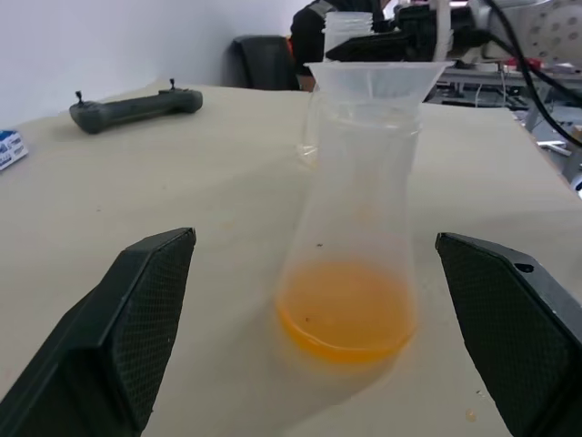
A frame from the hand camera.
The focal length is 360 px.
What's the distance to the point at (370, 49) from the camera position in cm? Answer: 30.5 centimetres
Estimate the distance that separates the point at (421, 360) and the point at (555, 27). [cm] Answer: 29.1 centimetres
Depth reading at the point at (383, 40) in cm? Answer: 29.9 centimetres
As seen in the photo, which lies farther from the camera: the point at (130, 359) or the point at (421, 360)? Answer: the point at (421, 360)
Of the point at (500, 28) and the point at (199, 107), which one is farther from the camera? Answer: the point at (199, 107)
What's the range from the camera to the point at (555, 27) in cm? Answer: 29.2 centimetres
